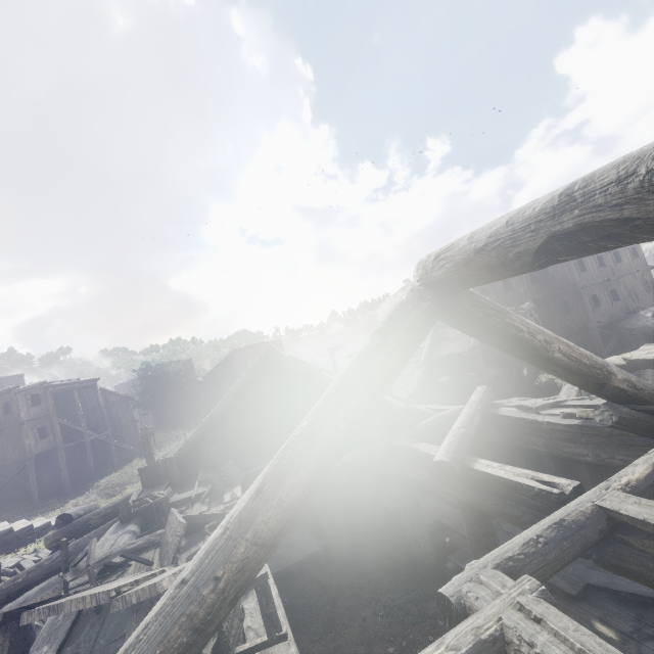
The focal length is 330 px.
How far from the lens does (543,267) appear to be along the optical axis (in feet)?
7.16

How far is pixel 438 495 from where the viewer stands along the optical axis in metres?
11.0

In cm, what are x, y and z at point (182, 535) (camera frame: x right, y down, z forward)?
(-204, 295, 461)

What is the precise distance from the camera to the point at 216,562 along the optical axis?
2.23m

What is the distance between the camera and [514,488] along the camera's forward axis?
490 cm

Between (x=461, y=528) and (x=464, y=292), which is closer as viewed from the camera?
(x=464, y=292)

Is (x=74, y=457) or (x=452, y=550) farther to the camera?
(x=74, y=457)

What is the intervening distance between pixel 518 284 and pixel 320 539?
23.1 metres

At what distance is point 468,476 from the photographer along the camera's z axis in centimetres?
580

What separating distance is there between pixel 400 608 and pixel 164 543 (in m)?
5.43

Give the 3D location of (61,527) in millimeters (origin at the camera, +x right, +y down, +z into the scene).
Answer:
(-7374, 5584, 9094)

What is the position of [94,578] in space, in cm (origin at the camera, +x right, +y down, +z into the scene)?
(-324, 351, 455)

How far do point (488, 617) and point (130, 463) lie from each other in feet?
123

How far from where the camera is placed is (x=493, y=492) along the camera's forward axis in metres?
5.34

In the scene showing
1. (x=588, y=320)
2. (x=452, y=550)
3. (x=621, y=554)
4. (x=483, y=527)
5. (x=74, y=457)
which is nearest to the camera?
(x=621, y=554)

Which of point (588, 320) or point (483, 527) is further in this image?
point (588, 320)

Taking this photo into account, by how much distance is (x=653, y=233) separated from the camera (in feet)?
5.14

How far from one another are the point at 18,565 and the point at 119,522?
10.9m

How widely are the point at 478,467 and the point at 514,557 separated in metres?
2.27

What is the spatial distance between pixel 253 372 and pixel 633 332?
84.1 feet

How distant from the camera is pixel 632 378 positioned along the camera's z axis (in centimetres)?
399

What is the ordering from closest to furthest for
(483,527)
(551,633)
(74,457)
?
(551,633), (483,527), (74,457)

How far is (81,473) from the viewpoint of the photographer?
31.1 metres
